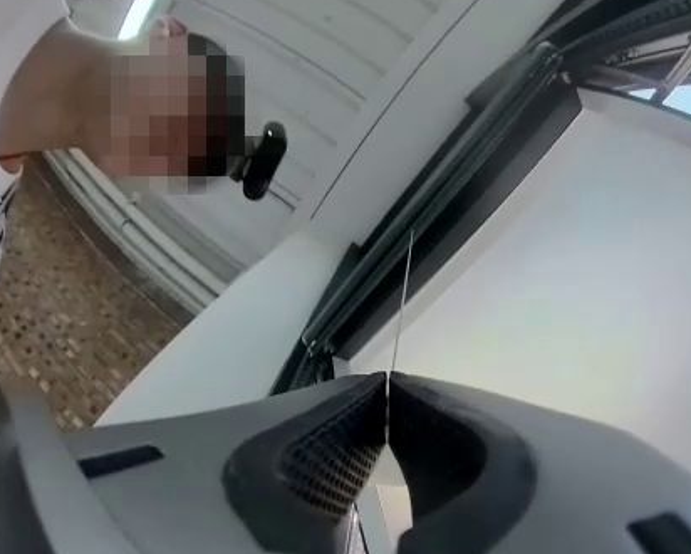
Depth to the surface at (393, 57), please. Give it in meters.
about 1.036 m
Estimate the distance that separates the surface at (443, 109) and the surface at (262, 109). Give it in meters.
about 1.050 m
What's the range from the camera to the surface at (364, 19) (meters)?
about 0.953 m
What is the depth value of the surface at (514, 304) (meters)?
about 0.327 m
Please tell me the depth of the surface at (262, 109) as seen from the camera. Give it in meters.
about 1.316 m
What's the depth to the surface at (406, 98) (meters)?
about 0.923 m
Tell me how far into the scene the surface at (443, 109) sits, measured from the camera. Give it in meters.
about 0.907 m
